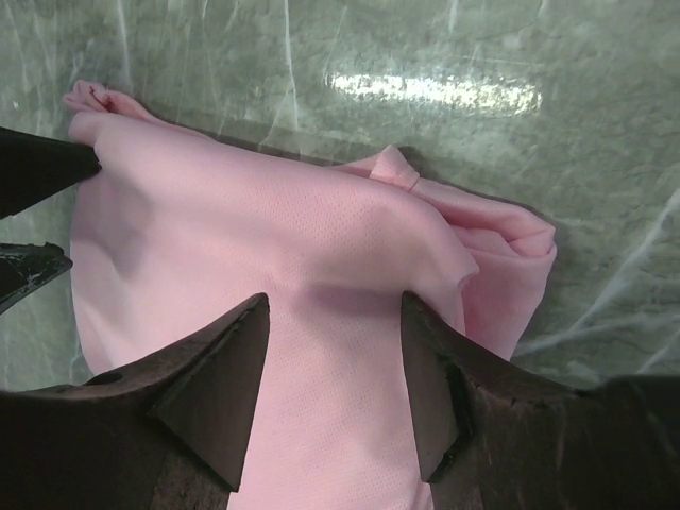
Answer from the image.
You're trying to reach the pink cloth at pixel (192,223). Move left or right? Left.
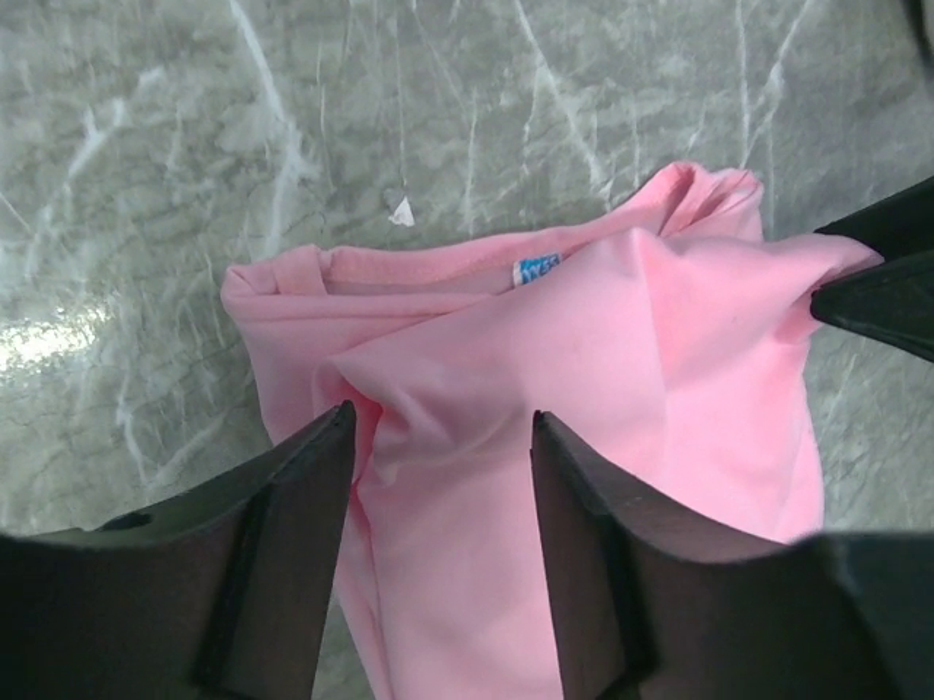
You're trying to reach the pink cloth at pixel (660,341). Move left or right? Right.
